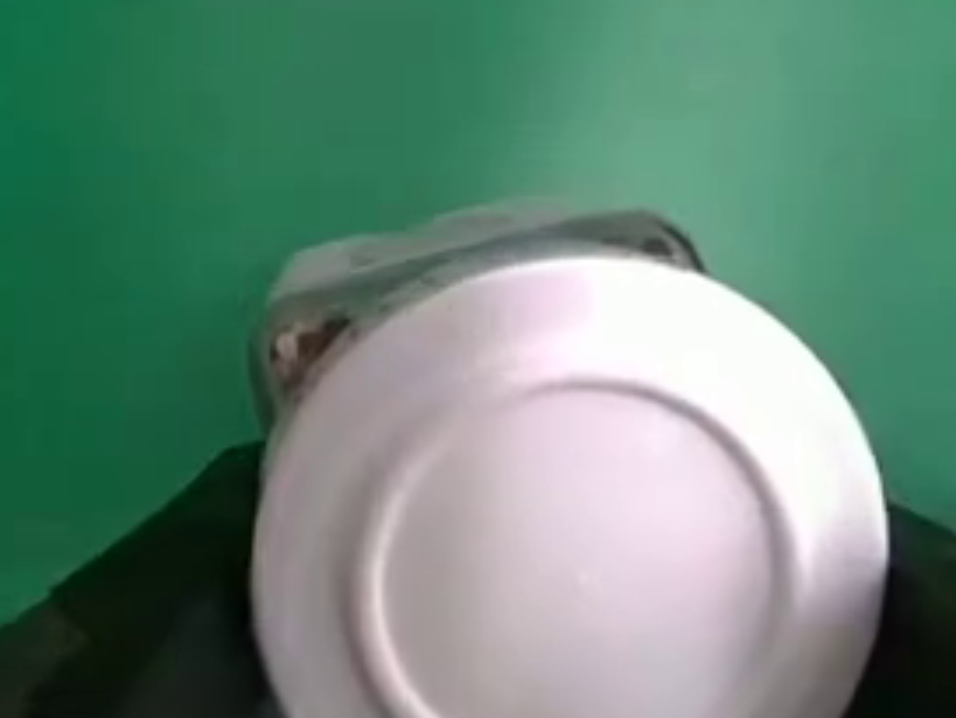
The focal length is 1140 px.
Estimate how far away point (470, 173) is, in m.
0.205
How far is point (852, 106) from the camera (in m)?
0.215
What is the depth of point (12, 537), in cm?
19.0
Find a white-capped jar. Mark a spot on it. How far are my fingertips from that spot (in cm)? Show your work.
Where the fingertips would meet: at (533, 498), depth ≈ 10.9 cm
White-capped jar: at (572, 558), depth ≈ 8.0 cm
Forward = object depth - fingertip depth = 8.0 - 10.9 = -2.9 cm
Right of the fingertips ≈ 0.0 cm
Down from the fingertips ≈ -0.1 cm
Distance = √(forward² + right² + down²) = √((-2.9)² + 0.0² + (-0.1)²) = 2.9 cm
